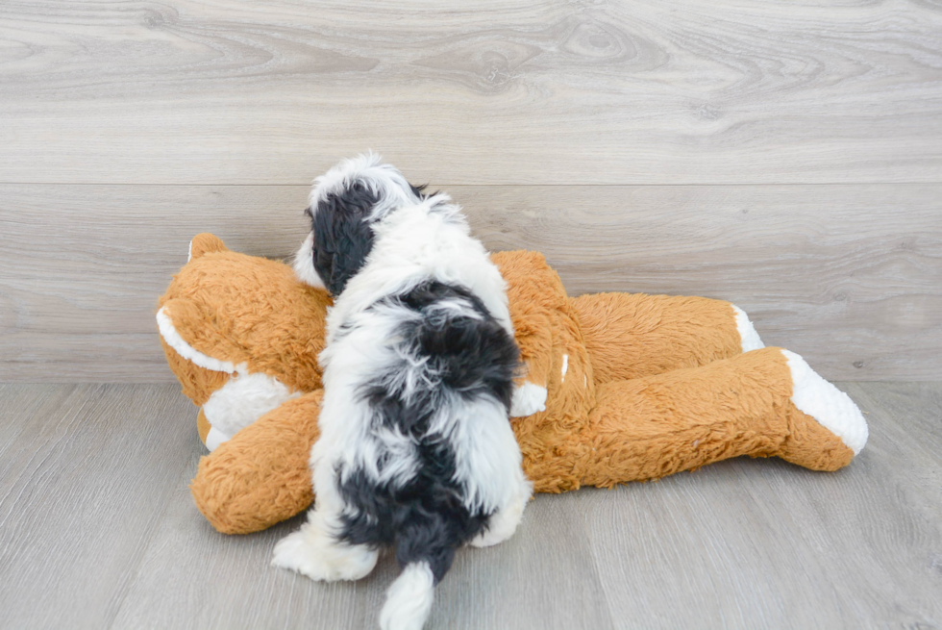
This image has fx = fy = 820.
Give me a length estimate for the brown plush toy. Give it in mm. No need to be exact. Around 520 millimetres
